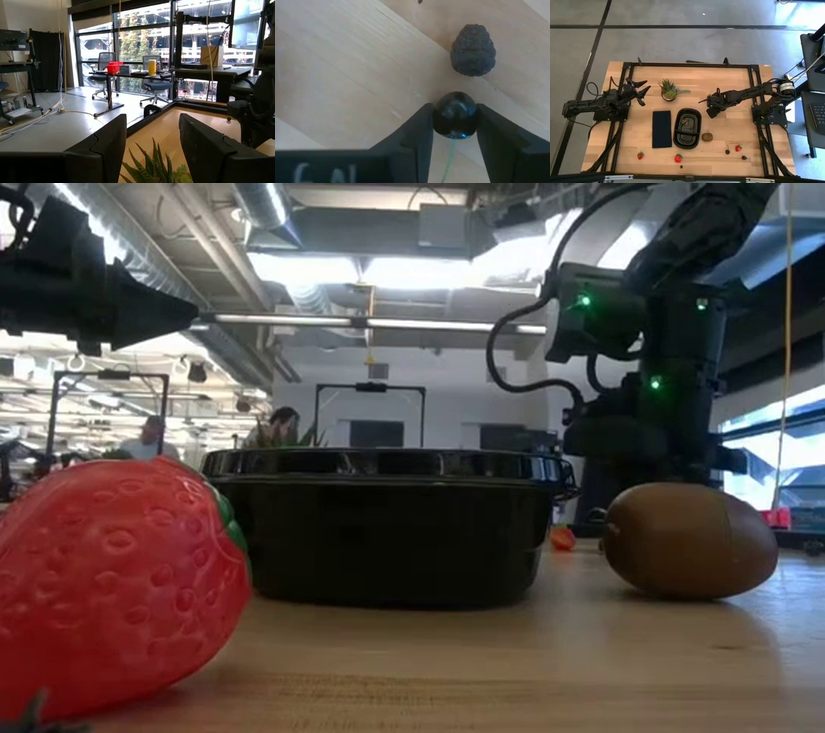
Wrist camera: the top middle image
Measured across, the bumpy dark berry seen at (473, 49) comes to 2 cm.
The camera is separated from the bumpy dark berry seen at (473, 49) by 9 cm.
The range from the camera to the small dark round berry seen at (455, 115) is 9 cm.
